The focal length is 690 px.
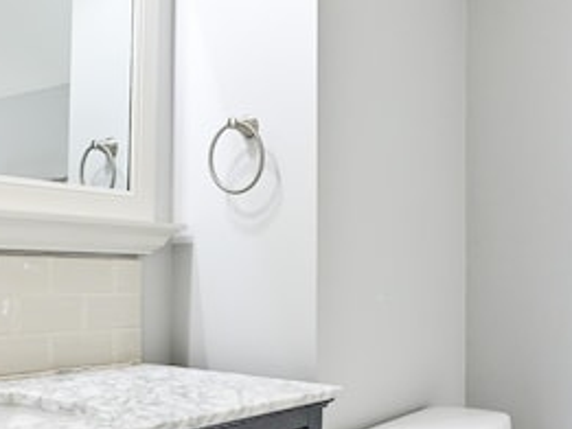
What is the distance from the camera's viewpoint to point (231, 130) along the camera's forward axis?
5.24 ft

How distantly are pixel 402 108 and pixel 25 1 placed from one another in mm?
921

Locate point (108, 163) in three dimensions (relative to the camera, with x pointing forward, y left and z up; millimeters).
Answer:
(1609, 409, 116)

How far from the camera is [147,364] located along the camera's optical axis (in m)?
1.65

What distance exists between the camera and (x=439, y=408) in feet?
5.88

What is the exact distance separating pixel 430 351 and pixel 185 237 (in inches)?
29.1

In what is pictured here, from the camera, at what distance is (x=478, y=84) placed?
2.06 metres

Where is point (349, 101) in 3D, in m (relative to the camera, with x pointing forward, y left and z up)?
(1.59, -0.15, 0.26)

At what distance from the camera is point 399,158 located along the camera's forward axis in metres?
1.77

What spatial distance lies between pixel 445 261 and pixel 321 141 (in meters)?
0.67

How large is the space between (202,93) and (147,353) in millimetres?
647

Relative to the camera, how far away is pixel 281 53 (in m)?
1.54

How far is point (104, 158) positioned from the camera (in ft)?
5.26

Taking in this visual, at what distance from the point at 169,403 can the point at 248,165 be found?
25.2 inches

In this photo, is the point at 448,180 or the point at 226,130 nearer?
the point at 226,130

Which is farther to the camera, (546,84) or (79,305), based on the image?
(546,84)

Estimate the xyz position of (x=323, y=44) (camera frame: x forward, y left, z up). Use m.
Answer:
(1.51, -0.08, 0.37)

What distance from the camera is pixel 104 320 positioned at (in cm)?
156

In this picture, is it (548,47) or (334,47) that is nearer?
(334,47)

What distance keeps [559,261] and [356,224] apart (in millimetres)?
659

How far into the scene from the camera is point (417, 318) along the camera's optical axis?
1800mm
